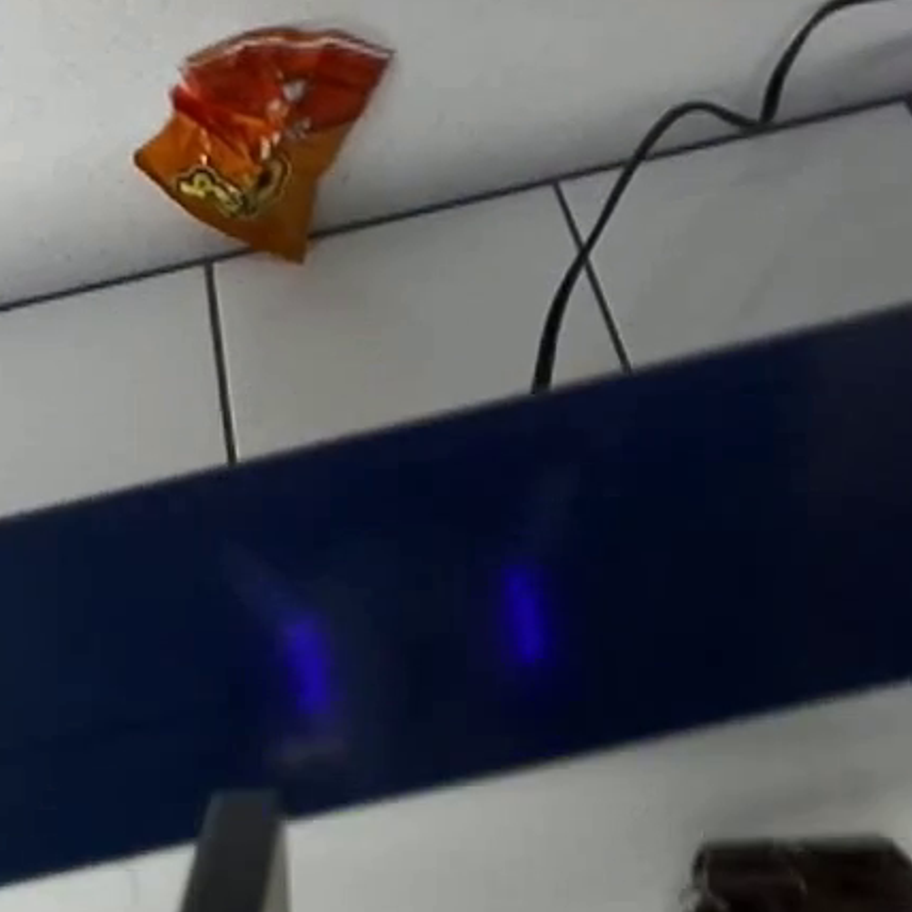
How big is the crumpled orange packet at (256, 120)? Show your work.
Real span: about 11.2 cm
Endpoints: (209, 229), (299, 26)
Span in pixels = sqrt((299 - 209)^2 + (229 - 26)^2) = 222 px
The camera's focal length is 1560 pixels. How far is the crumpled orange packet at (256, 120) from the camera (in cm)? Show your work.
Depth = focal length * real span / span in pixels = 1560 * 11.2 / 222 = 78.7 cm
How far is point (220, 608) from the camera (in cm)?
23.3
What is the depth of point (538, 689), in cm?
21.3
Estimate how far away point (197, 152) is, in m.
0.80
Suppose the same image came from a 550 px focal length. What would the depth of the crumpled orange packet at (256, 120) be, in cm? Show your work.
Depth = focal length * real span / span in pixels = 550 * 11.2 / 222 = 27.7 cm
